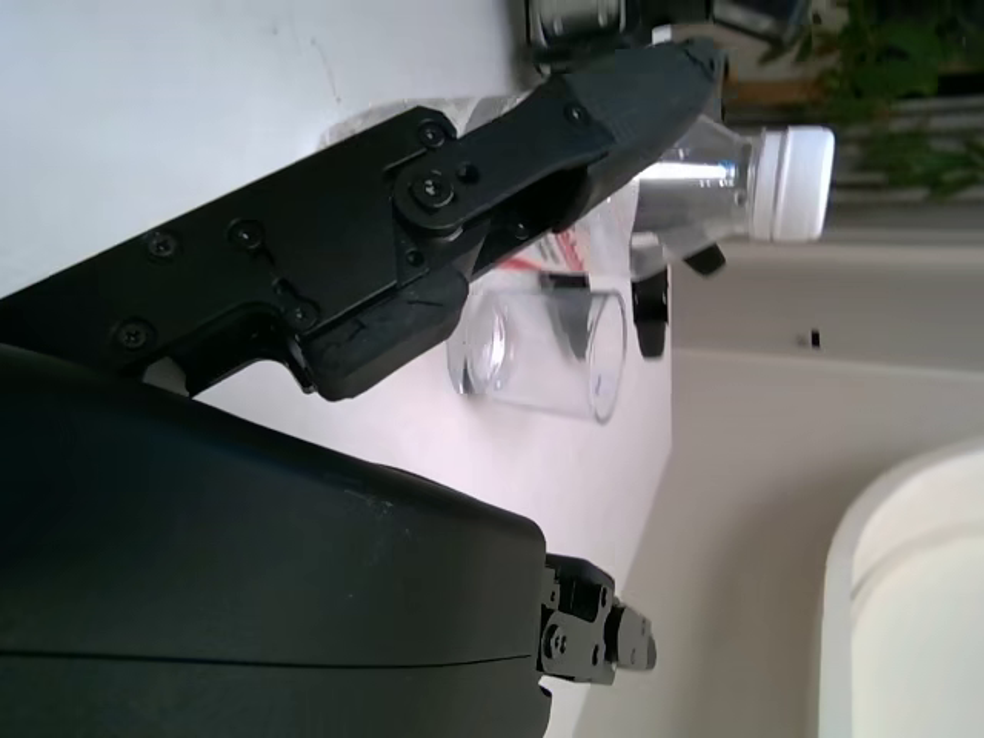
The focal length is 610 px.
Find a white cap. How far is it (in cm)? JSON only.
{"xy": [794, 168], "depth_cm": 16.2}
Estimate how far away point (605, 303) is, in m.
0.31
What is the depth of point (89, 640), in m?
0.05
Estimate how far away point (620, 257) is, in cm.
19.2
